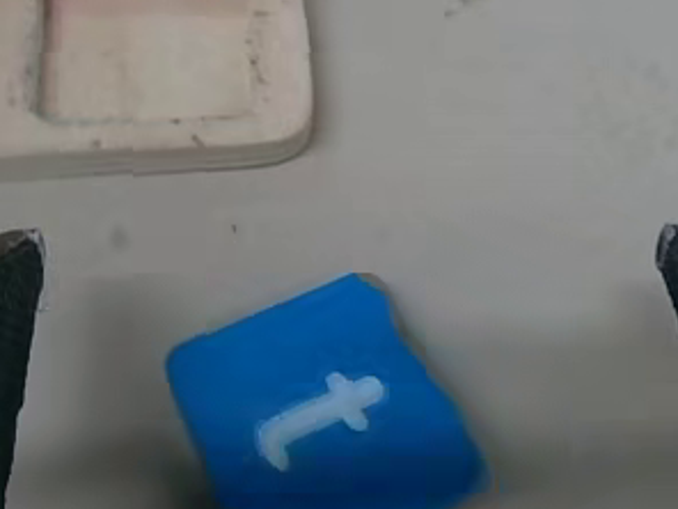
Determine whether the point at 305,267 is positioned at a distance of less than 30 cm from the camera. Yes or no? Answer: Yes.
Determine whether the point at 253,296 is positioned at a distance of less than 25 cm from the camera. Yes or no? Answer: Yes.
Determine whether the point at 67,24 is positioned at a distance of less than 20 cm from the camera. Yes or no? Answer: Yes.
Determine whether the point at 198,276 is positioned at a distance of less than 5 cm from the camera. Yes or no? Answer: No.
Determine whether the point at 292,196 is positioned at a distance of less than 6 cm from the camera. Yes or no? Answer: No.
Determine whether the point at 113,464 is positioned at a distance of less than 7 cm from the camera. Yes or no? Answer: No.
